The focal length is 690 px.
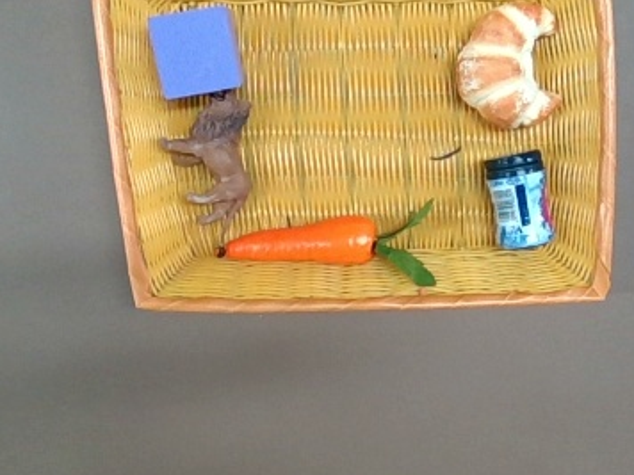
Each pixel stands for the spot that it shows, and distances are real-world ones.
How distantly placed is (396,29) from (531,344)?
306 millimetres

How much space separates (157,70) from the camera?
0.584 meters

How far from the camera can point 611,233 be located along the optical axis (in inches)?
21.37

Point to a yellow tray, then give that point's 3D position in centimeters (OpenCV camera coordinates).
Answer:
(120, 109), at (-15.1, -9.8, 54.7)

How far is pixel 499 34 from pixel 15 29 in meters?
0.405

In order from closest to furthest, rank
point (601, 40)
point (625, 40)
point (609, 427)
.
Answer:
point (601, 40), point (625, 40), point (609, 427)

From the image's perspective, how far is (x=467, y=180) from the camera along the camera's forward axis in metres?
0.601

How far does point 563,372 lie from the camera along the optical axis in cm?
62.5

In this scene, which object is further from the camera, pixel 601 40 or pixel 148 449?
pixel 148 449

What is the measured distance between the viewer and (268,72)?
59.7cm

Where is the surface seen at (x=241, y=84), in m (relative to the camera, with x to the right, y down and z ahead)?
(-0.063, -0.130, 0.598)

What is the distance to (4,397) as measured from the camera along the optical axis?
2.163 feet

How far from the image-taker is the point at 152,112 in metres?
0.581

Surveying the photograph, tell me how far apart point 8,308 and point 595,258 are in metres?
0.522

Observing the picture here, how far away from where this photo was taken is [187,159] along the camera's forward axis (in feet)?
1.957

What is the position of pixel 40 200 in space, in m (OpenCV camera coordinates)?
(-0.245, -0.033, 0.628)

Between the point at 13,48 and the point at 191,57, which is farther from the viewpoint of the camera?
the point at 13,48

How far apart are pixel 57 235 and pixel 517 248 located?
1.325ft
